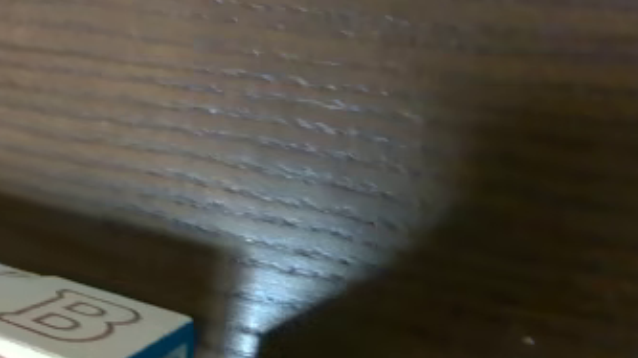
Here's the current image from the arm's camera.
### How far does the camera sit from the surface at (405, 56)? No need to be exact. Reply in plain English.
The distance between the lens and the surface at (405, 56) is 0.09m.

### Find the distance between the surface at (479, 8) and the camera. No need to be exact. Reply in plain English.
Along the camera's viewing axis, the surface at (479, 8) is 0.09m out.

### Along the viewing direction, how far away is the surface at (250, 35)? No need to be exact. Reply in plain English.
In this image, the depth of the surface at (250, 35) is roughly 0.10m.

